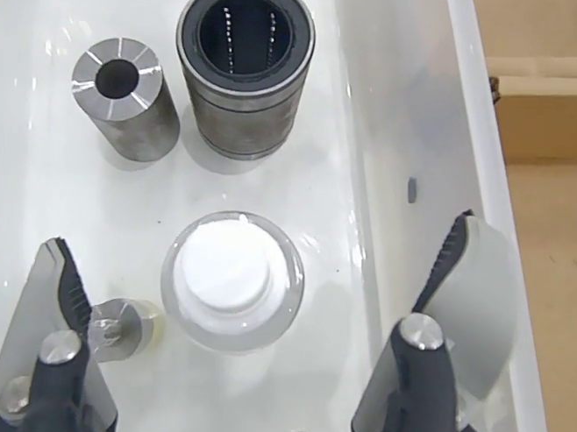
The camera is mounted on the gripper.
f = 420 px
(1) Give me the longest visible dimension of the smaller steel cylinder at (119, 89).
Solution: roughly 5.6 centimetres
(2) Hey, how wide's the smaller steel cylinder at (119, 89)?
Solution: roughly 3.4 centimetres
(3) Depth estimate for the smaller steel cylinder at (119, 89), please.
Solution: roughly 17.8 centimetres
